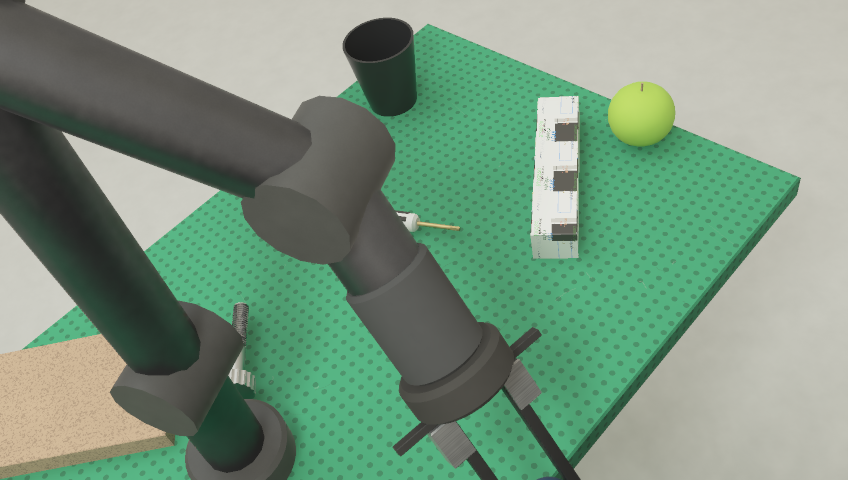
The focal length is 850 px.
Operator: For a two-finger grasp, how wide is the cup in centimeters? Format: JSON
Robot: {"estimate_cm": 7.2}
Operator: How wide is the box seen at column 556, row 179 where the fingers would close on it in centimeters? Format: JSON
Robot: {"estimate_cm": 4.5}
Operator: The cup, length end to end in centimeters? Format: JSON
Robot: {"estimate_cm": 11.4}
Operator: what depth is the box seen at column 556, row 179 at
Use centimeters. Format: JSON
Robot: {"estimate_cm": 87.3}
